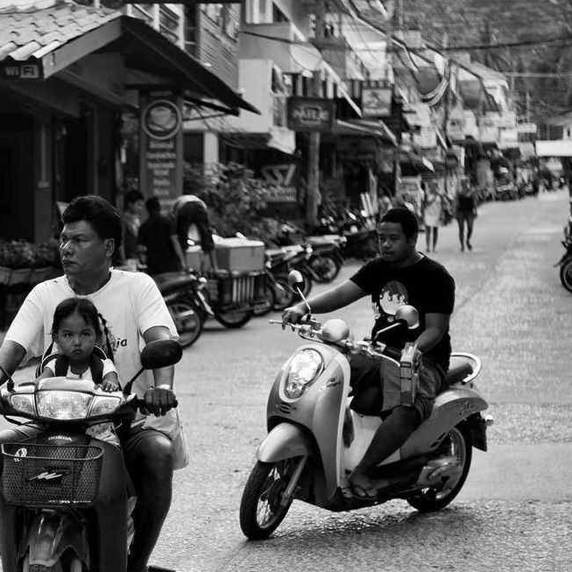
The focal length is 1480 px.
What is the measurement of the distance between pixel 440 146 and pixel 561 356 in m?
63.4

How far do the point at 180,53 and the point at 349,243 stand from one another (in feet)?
52.8

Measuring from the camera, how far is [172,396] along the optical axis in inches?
200

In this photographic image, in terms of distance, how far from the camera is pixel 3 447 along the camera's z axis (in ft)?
16.1

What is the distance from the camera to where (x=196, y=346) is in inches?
716

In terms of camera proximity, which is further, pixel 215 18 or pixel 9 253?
pixel 215 18

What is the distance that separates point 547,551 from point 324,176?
1738 inches

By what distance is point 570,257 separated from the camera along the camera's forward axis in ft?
86.3

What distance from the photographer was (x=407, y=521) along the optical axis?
826cm

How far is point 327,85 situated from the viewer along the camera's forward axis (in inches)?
1792

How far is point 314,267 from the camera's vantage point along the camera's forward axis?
27.6m

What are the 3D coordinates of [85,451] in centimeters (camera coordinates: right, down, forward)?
(-67, 55, 489)

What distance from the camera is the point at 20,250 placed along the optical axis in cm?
1756

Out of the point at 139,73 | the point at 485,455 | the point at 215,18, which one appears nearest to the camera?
the point at 485,455

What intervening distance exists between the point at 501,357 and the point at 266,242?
40.1 feet

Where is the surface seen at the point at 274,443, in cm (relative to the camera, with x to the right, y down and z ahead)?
(-6, 79, 744)

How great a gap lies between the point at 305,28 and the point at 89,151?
77.4 feet

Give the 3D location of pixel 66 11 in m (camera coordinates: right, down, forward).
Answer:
(-2.80, -3.49, 18.96)

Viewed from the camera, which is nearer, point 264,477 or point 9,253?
point 264,477

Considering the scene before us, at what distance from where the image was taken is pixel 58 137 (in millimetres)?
22268

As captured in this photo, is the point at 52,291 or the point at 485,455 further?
the point at 485,455

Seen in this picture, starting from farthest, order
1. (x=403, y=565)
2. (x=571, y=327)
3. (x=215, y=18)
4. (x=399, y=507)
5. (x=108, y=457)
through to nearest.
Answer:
1. (x=215, y=18)
2. (x=571, y=327)
3. (x=399, y=507)
4. (x=403, y=565)
5. (x=108, y=457)

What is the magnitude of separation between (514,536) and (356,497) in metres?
0.85
